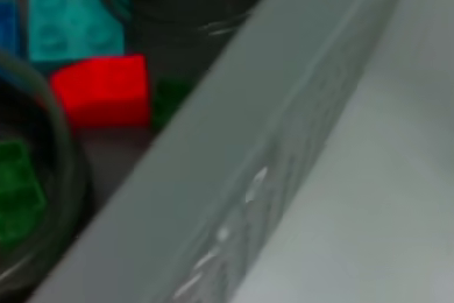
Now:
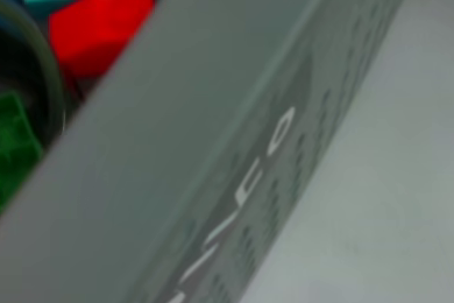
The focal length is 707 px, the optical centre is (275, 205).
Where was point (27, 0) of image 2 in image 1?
[32, 59]
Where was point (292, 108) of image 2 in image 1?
[265, 168]
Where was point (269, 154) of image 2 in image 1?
[245, 202]
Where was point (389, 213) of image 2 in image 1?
[341, 258]
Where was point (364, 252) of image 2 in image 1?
[319, 291]
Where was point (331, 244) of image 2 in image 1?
[290, 282]
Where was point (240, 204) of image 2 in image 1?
[222, 241]
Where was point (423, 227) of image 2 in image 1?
[370, 271]
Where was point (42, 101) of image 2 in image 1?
[43, 148]
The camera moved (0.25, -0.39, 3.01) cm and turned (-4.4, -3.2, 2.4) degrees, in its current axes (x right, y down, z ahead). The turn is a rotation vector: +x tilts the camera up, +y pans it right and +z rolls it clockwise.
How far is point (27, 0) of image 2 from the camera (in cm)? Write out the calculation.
In image 1: (32, 59)
Lens distortion: small
Corrected for the turn = (32, 59) rotated by (4.4, 3.2, -2.4) degrees = (64, 14)
Shift in x = 64 - 27 = 37 px
Pixels from centre = 64 - 275 = -211 px
Depth = (focal length * move right - pixels from centre * move ahead) / shift = (707 * 0.25 - (-211) * 3.01) / 37 = (176.75 - (-635.11)) / 37 = 811.86 / 37 = 21.9 cm
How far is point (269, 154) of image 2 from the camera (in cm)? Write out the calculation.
In image 1: (245, 202)
Lens distortion: small
Corrected for the turn = (245, 202) rotated by (4.4, 3.2, -2.4) degrees = (283, 148)
Shift in x = 283 - 269 = 14 px
Pixels from centre = 283 - 275 = 8 px
Depth = (focal length * move right - pixels from centre * move ahead) / shift = (707 * 0.25 - 8 * 3.01) / 14 = (176.75 - 24.08) / 14 = 152.67 / 14 = 10.9 cm
